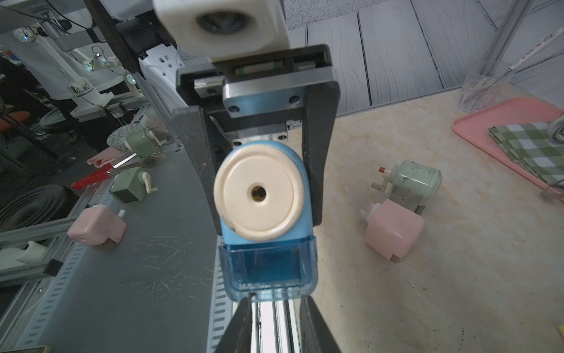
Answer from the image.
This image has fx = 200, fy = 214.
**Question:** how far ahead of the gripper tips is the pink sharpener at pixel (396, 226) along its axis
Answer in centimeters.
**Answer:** 17.5 centimeters

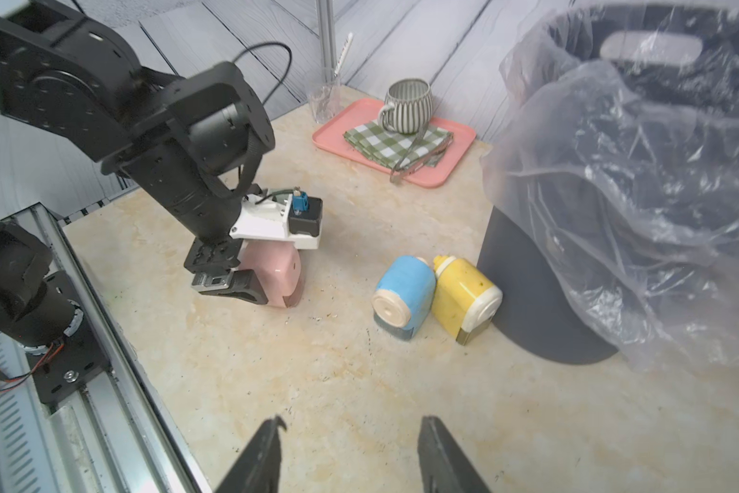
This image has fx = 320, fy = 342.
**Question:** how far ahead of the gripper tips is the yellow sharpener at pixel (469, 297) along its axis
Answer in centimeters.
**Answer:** 23.1 centimeters

